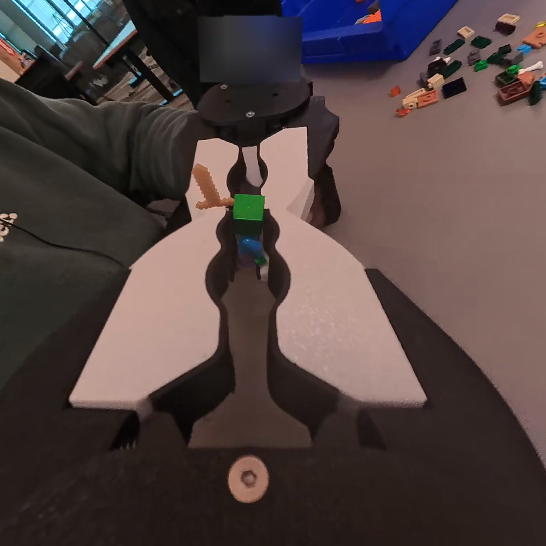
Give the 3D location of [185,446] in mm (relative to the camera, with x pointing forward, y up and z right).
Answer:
(60, -28, -15)

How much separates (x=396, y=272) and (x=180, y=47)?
4.132 ft

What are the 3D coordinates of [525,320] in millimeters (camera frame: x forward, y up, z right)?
(193, -22, 129)

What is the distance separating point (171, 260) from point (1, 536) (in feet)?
0.207

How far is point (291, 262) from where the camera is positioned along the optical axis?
9.8 centimetres

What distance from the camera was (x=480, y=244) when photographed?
223mm

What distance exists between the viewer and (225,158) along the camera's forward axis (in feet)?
0.617

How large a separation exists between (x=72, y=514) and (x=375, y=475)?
4.1 cm

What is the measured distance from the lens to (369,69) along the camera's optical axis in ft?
1.257

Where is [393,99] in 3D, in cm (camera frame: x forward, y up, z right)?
(33.5, 17.4, 11.8)

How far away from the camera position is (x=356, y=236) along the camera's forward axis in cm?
27.9

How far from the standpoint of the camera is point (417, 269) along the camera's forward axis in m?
0.238

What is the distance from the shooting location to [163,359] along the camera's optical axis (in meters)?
0.072

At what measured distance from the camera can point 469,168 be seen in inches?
9.95

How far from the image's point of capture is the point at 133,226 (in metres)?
0.342

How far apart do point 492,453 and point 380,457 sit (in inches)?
0.79
